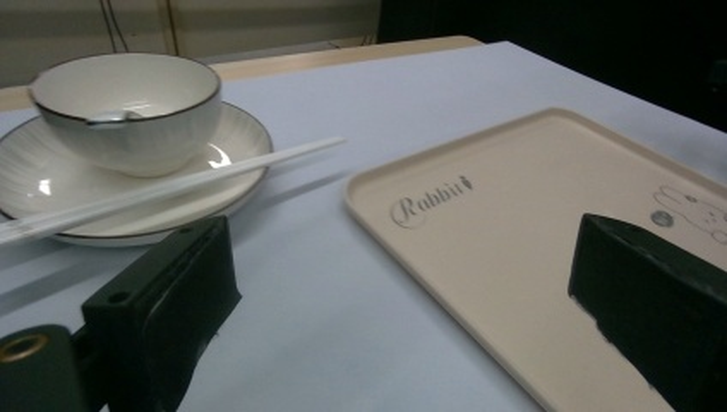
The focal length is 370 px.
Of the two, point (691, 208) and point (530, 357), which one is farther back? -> Point (691, 208) lies farther out.
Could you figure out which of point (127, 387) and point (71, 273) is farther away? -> Point (71, 273) is farther.
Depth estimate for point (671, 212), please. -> 36.6 centimetres.
